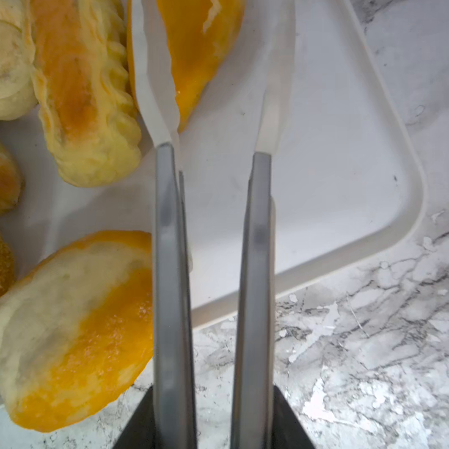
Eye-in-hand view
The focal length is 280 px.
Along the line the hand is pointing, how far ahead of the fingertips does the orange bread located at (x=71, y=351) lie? Looks like 4.3 centimetres.
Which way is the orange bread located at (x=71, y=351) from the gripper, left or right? Left.
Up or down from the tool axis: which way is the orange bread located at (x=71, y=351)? Go down.
